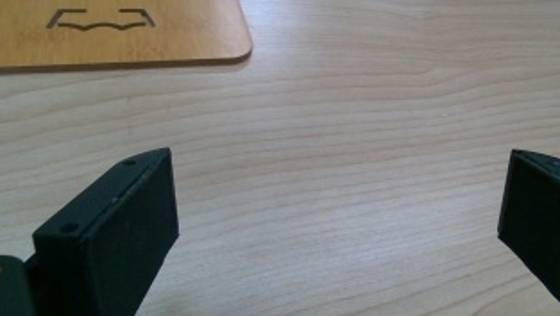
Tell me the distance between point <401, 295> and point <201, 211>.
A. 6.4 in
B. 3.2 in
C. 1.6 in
B
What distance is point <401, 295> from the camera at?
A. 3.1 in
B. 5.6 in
B
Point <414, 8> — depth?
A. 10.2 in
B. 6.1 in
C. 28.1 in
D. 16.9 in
A
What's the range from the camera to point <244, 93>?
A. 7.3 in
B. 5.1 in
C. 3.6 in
A
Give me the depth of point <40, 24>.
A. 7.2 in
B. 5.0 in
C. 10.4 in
A
